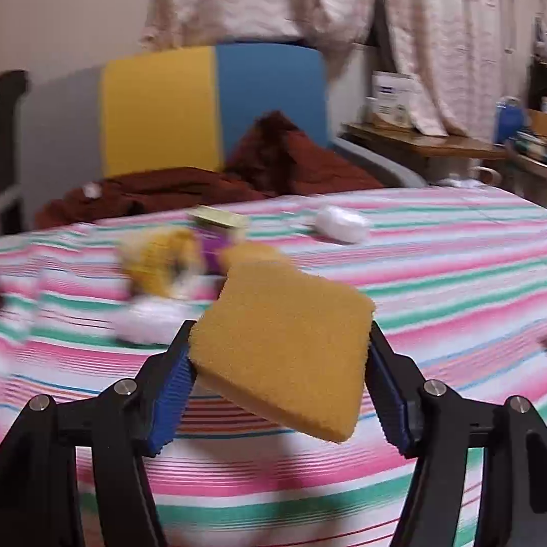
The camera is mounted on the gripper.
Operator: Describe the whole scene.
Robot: A black gripper is at a spongy orange-yellow block above a bed covered with a striped sheet. A few small items, including white crumpled-looking ones and a yellow one, lie on the bed behind the block. In the background are a grey, yellow and blue padded headboard, a dark brown cloth, patterned curtains and a wooden table.
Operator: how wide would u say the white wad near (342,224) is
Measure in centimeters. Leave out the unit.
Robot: 4.0
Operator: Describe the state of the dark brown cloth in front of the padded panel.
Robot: Crumpled and loosely heaped
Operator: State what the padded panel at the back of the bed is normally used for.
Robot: It is a headboard, used for resting or leaning against at the head of a bed.
